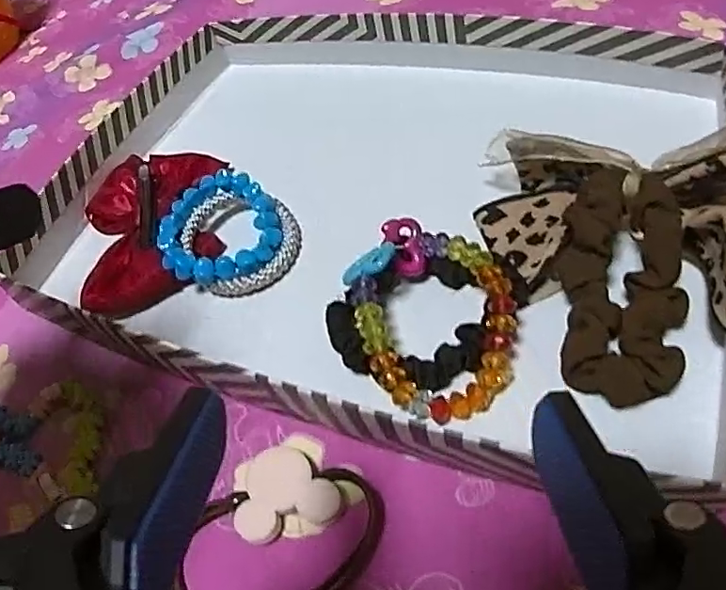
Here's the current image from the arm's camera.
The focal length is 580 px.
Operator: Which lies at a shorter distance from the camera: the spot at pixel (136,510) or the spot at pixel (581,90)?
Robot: The spot at pixel (136,510).
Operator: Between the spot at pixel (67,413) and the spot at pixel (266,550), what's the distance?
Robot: 11.6 centimetres.
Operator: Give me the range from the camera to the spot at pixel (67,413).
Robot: 22.9 centimetres.
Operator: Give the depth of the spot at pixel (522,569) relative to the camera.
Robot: 15.6 centimetres.
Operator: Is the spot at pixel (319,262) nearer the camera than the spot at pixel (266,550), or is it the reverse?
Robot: The spot at pixel (266,550).
